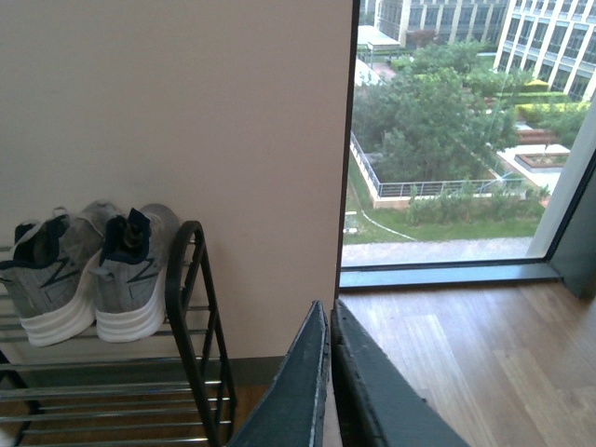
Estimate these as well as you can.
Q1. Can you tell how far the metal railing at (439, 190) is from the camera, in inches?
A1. 43.7

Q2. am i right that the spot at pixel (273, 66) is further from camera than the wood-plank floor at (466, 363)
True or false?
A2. false

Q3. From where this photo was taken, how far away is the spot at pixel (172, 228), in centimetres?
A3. 58.5

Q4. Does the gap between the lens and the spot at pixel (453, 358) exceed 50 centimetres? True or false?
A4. true

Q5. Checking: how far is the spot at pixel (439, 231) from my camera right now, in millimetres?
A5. 1214

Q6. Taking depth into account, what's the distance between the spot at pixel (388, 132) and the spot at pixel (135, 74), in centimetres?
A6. 64.9

